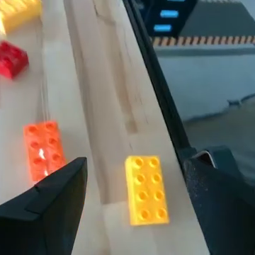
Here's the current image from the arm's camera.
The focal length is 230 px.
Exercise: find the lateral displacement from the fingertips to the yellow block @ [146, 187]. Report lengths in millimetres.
right: 14 millimetres
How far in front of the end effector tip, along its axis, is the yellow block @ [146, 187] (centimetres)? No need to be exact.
about 9 centimetres
